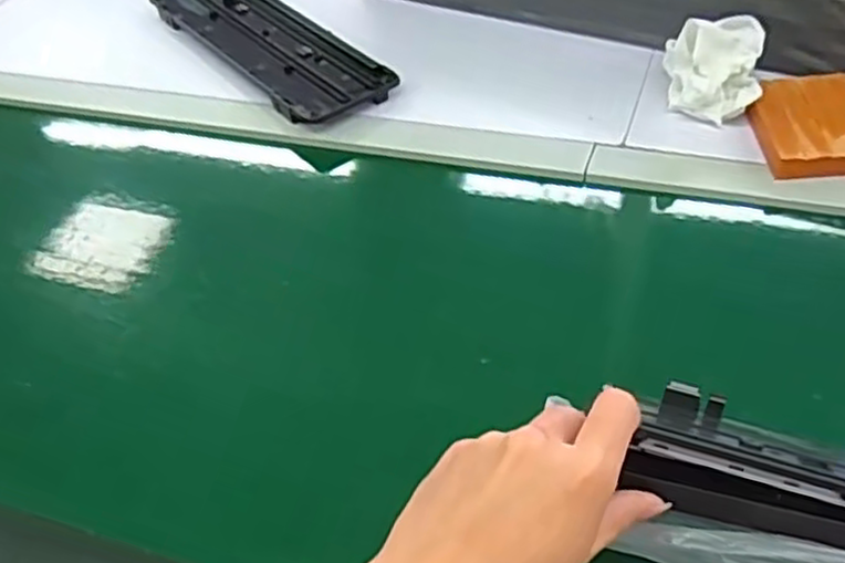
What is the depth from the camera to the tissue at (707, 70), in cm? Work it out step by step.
Edge pixels: (721, 18), (721, 125)
True size across the view ≈ 9.0 cm
Apparent size = 125 - 18 = 107 px
Focal length ≈ 780 px
Depth = focal length × true size / apparent size = 780 × 9.0 / 107 = 65.6 cm
